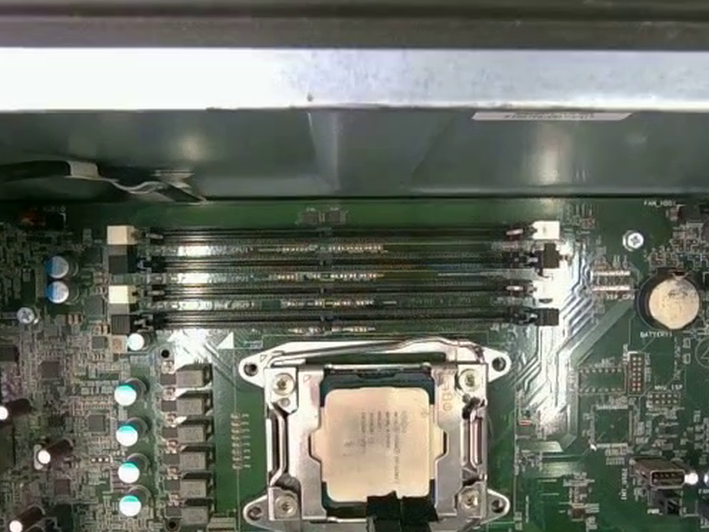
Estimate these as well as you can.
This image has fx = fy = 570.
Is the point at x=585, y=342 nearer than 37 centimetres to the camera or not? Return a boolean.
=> True
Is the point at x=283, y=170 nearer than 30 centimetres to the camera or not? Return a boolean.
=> True
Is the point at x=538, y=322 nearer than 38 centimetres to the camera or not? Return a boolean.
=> True
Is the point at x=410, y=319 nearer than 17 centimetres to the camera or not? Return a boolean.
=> False
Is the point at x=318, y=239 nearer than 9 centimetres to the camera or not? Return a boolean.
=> False
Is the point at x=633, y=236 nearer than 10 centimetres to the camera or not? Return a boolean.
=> False
